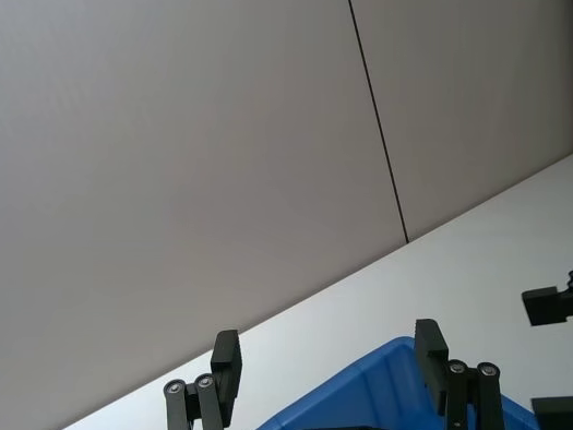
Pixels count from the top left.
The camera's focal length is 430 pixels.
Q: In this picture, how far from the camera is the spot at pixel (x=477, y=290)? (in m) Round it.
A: Approx. 0.49 m.
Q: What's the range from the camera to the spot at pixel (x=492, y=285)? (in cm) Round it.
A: Approx. 49 cm.
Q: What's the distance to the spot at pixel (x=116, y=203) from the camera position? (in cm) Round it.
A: Approx. 46 cm.
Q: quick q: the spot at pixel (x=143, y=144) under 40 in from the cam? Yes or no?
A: Yes.
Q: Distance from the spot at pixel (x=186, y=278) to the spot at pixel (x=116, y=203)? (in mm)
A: Approx. 118 mm.
